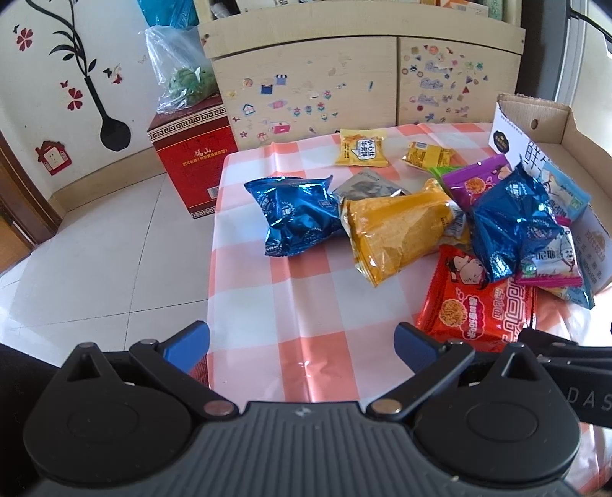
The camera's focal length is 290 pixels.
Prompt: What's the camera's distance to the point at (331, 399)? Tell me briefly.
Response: The distance from the camera to the point at (331, 399) is 183 mm.

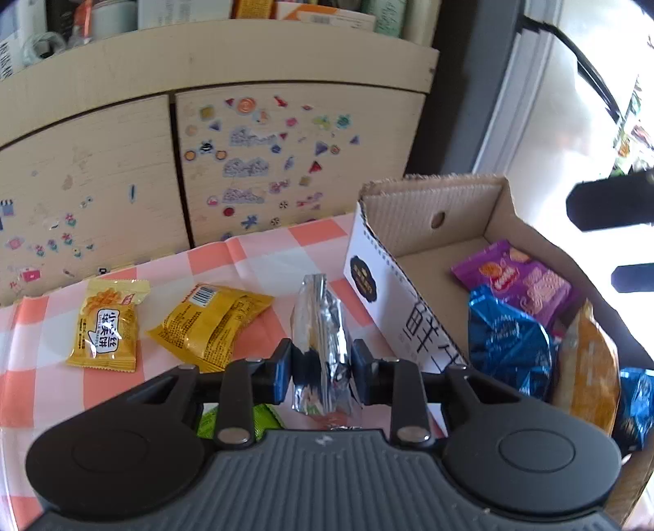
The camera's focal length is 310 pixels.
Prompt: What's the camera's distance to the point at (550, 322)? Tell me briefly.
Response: The distance from the camera to the point at (550, 322) is 197 mm.

